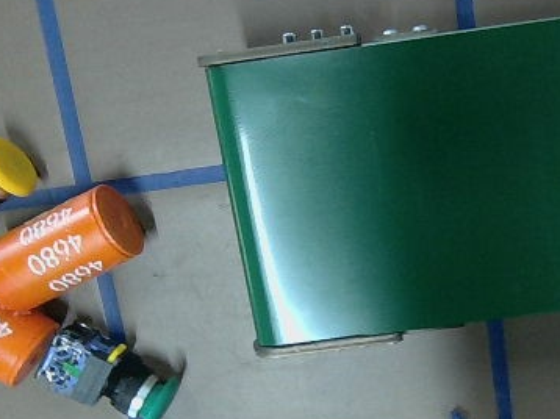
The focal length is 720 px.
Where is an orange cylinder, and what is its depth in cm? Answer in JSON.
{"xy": [74, 243], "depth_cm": 39.5}
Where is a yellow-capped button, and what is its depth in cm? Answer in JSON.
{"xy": [5, 164], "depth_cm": 40.7}
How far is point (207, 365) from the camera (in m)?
0.461
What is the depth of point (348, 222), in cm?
36.5
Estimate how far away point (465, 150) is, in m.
0.356
